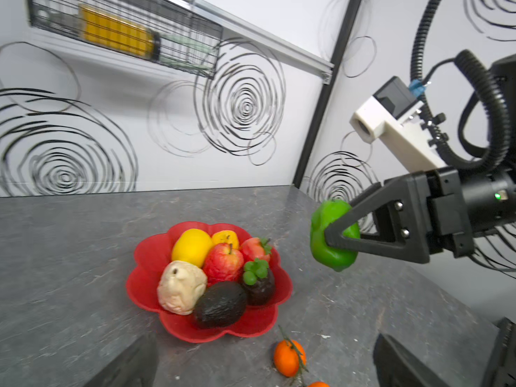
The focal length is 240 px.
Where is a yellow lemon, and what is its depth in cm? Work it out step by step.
Pixel: (192, 246)
Opposite edges: (177, 240), (206, 255)
Apparent size = √((206 − 177)² + (255 − 240)²) = 33 px
Real size ≈ 5.3 cm
Depth = focal length × real size / apparent size = 240 × 5.3 / 33 = 38.5 cm
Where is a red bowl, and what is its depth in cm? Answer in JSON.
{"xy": [256, 323], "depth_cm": 33.8}
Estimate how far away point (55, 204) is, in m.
0.487
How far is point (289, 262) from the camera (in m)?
0.530
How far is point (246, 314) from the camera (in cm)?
37.2
